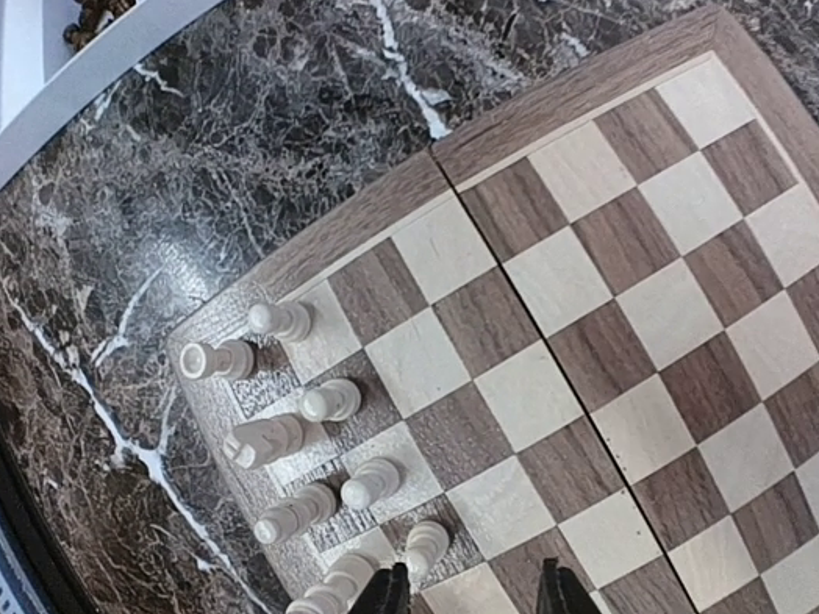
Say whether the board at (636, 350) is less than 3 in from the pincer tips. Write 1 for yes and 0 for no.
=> 0
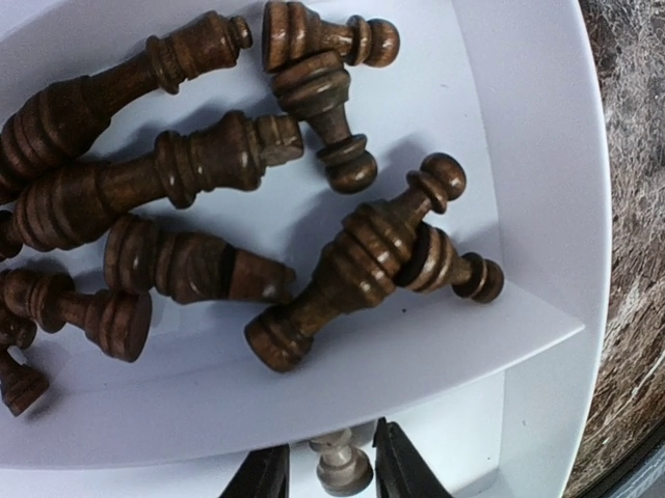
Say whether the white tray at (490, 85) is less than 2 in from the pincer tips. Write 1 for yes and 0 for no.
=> 0
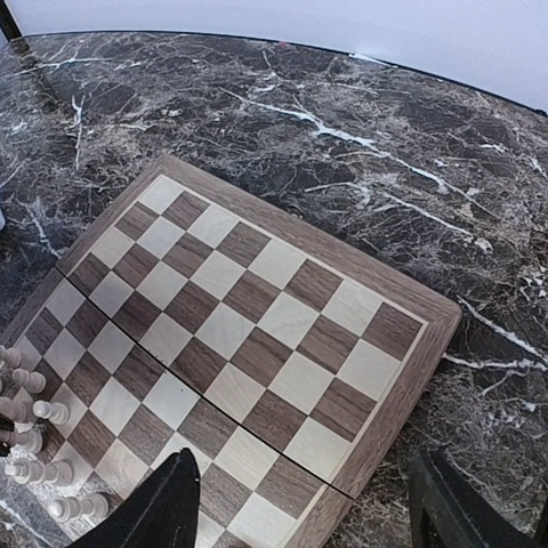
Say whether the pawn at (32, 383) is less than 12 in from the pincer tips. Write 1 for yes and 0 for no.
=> 1
